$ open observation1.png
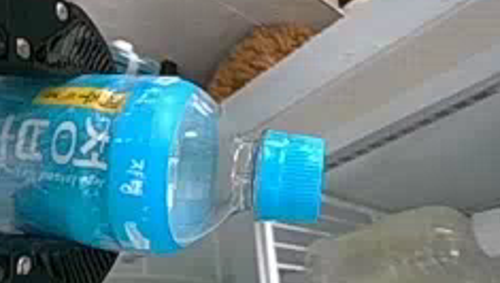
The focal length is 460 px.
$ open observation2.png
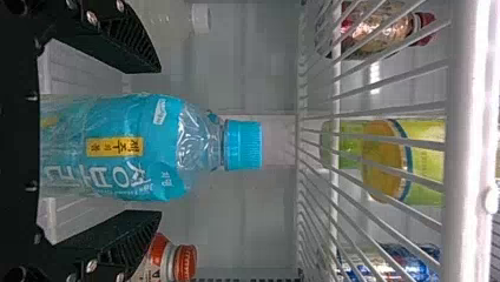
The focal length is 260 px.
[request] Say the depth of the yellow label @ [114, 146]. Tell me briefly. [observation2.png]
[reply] The yellow label @ [114, 146] appears at a camera distance of 13.1 cm.
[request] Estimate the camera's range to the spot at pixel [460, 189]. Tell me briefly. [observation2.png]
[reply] From the lens, the spot at pixel [460, 189] is about 8.9 cm away.
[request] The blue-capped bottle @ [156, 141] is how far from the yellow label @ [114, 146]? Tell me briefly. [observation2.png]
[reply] The distance from the yellow label @ [114, 146] to the blue-capped bottle @ [156, 141] is 2.1 cm.
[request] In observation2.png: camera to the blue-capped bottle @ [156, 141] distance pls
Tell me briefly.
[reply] The blue-capped bottle @ [156, 141] lies at roughly 13.3 cm from the camera.
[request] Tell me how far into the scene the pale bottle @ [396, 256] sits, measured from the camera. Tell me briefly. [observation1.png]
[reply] Looking through the camera, the pale bottle @ [396, 256] is about 31.7 cm away.
